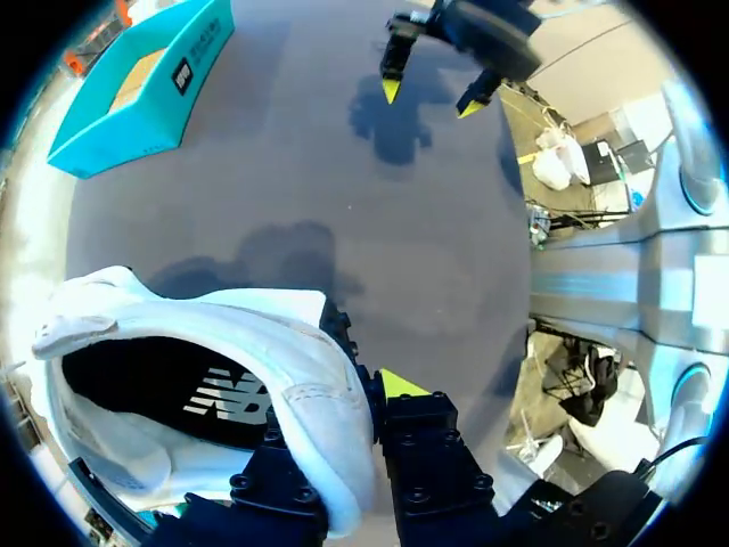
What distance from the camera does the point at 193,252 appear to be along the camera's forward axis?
0.895ft

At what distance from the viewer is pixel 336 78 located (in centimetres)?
30.9

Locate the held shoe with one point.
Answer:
(313, 393)

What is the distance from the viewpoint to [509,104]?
4.492 feet

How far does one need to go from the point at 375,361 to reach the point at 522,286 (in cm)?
31.6

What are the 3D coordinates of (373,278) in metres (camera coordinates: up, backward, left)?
(0.000, -0.330, -0.014)

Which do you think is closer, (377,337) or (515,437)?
(377,337)

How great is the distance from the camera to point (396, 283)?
0.337 meters

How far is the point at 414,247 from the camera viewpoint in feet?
1.123

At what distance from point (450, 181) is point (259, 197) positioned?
295mm

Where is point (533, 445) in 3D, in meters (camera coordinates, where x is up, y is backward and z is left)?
(-1.426, -1.292, -1.467)

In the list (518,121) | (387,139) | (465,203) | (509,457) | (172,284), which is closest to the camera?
(172,284)

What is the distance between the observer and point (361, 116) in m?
0.321

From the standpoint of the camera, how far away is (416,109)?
13.43 inches

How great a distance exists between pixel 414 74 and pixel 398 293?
427 millimetres

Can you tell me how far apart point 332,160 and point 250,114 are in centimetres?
16.2

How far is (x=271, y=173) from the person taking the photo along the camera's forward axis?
0.968 feet

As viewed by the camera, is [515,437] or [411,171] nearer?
[411,171]
